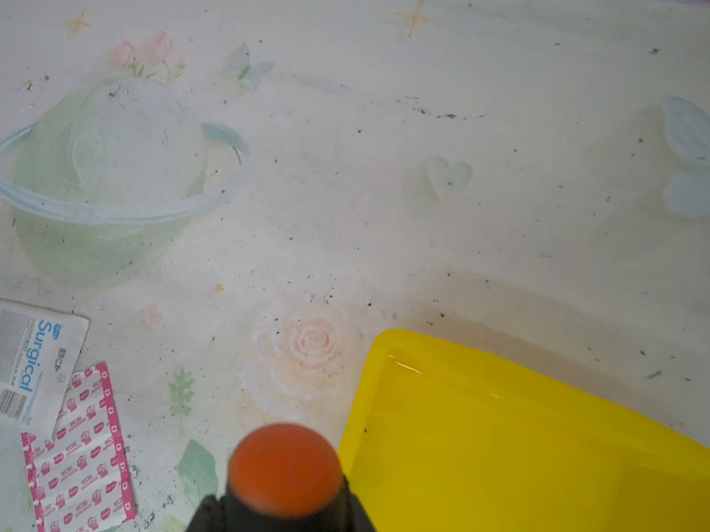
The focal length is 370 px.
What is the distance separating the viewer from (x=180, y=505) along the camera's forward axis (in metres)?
0.24

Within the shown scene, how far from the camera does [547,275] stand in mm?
291

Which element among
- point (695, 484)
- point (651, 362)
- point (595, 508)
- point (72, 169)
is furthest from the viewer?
point (72, 169)

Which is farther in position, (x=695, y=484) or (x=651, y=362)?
(x=651, y=362)

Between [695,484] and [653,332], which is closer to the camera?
[695,484]

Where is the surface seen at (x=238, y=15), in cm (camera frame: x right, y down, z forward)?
(-11.1, -21.6, 34.6)

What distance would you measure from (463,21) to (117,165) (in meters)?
0.32

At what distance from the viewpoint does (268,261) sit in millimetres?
288

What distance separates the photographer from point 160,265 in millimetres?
285

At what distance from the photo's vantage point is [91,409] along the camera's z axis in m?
0.25

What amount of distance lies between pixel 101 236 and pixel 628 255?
405mm

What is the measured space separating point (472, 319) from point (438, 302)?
0.03m

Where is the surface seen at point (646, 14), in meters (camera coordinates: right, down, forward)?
(0.209, -0.173, 0.343)

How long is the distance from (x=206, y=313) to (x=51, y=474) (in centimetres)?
17.5

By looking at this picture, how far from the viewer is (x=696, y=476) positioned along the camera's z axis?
0.648 feet

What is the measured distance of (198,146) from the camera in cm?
31.3

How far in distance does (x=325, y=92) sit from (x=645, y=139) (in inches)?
9.21

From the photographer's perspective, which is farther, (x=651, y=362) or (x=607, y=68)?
(x=607, y=68)

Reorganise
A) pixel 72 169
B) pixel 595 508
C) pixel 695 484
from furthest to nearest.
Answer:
pixel 72 169 → pixel 595 508 → pixel 695 484

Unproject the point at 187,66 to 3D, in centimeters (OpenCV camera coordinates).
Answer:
(-15.7, -17.3, 33.3)

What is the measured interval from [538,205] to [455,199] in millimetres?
57

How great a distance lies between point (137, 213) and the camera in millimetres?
296

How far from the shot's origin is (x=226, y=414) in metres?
0.26
